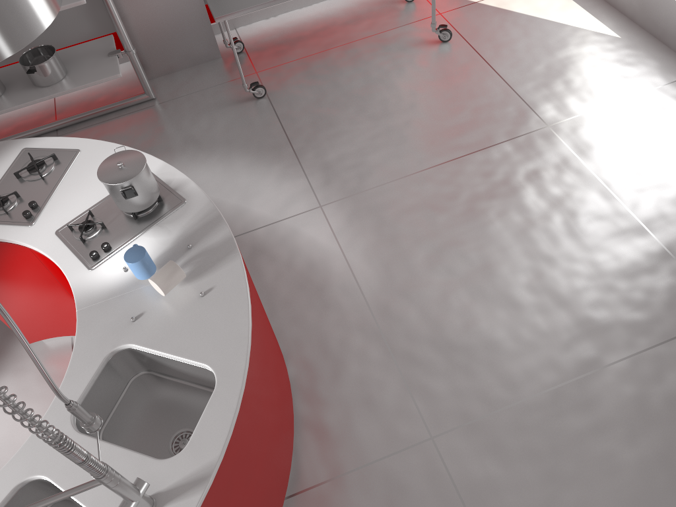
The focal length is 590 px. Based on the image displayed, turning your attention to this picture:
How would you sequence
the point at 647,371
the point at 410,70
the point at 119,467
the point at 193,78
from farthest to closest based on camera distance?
1. the point at 193,78
2. the point at 410,70
3. the point at 647,371
4. the point at 119,467

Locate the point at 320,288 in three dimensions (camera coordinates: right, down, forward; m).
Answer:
(-0.09, 0.18, 3.08)

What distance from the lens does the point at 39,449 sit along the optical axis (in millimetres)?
1763

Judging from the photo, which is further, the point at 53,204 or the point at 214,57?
the point at 214,57

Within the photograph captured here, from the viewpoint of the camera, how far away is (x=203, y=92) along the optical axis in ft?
14.1

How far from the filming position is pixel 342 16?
4686 millimetres

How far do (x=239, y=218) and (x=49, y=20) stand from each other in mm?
1784

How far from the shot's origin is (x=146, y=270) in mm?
2066

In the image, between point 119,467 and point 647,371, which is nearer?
point 119,467

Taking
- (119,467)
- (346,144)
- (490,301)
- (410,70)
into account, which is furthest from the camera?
(410,70)

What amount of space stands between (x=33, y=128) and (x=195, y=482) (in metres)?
3.45

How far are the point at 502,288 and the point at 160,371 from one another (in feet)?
5.62

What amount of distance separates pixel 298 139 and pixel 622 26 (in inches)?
96.5

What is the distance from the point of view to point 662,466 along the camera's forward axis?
233cm

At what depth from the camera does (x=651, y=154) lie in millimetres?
3362

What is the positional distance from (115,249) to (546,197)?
7.49ft

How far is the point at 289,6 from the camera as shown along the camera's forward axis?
480cm

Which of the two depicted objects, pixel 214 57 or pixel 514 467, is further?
pixel 214 57

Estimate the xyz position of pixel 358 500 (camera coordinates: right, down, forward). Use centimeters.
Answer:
(8, 101, 240)

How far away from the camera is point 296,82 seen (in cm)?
423

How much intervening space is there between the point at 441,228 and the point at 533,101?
1.22 m

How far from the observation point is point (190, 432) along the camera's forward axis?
1.94 m

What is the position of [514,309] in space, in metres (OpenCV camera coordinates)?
(0.86, 0.28, 2.85)
